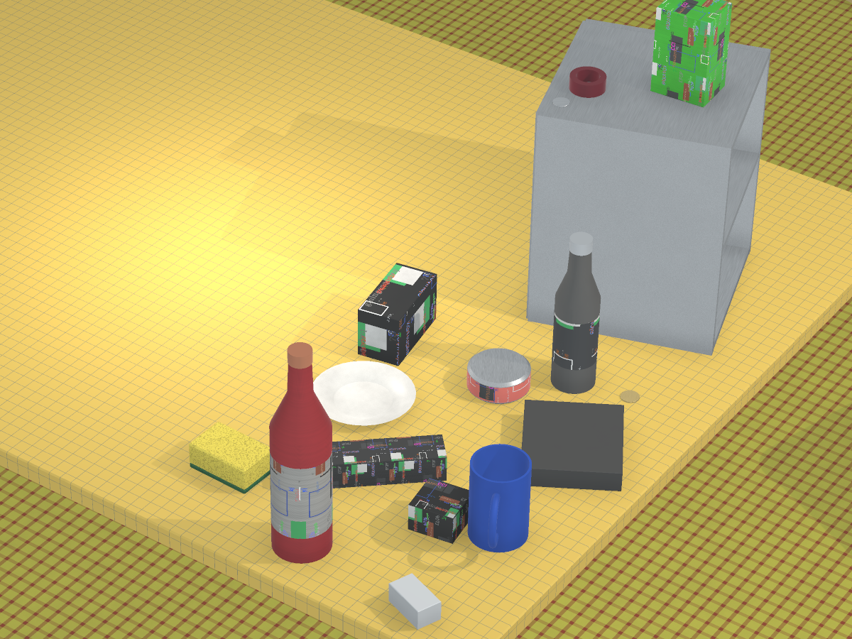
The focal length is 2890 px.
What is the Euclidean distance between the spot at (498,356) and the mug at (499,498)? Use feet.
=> That's roughly 1.2 ft.
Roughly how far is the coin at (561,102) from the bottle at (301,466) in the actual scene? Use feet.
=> Best guess: 2.2 ft.
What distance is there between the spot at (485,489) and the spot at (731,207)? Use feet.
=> I'd say 2.0 ft.
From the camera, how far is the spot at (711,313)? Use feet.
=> About 12.8 ft.
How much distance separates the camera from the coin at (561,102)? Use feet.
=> Estimated at 12.5 ft.
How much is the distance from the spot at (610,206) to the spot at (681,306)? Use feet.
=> Around 0.6 ft, point to point.
